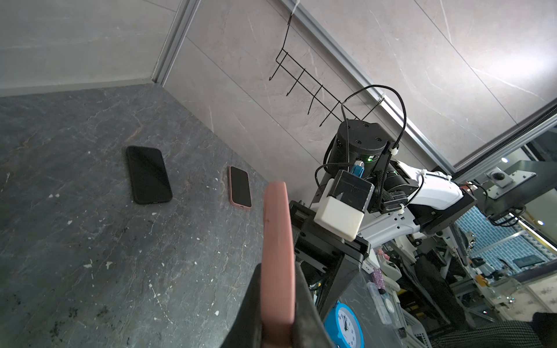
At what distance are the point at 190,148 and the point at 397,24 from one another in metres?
0.701

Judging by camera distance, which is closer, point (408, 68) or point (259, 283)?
point (259, 283)

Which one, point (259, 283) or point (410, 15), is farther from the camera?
point (410, 15)

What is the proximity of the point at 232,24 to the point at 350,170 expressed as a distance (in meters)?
0.651

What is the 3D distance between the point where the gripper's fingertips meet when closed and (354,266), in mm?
127

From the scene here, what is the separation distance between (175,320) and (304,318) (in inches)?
14.69

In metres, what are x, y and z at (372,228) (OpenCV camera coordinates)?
(0.229, 0.141, 0.470)

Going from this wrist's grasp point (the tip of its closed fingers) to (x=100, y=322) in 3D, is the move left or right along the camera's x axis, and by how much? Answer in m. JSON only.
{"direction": "left", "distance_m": 0.246}

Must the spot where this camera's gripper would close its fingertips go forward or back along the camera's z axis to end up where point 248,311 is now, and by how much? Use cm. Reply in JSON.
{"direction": "back", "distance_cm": 3.1}

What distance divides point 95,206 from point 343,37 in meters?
0.729

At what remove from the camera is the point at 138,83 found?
65.8 centimetres

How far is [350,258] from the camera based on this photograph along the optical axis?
192 mm

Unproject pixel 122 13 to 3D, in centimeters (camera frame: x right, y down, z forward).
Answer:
(-39.2, -36.2, 49.2)

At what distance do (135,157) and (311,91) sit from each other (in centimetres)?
54.6

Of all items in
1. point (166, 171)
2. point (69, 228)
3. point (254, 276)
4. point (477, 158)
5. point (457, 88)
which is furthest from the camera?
point (477, 158)

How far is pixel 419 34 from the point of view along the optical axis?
55.7cm

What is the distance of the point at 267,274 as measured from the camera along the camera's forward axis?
0.065 meters

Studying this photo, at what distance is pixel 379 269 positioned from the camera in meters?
0.855

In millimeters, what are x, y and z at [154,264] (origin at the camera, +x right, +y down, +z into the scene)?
(-225, 167, 354)

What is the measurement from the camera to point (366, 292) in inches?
29.53

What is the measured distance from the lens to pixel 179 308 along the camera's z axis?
33.8 centimetres

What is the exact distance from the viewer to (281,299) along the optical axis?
0.061 metres

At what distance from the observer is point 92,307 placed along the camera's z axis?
0.902 ft

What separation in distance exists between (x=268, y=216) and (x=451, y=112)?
787 millimetres

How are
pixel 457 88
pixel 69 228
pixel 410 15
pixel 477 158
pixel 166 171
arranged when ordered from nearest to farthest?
pixel 69 228
pixel 166 171
pixel 410 15
pixel 457 88
pixel 477 158

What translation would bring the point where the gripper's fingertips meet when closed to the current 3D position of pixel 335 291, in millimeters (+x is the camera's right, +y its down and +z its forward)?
(54, 60, 88)

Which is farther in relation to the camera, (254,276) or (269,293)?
(254,276)
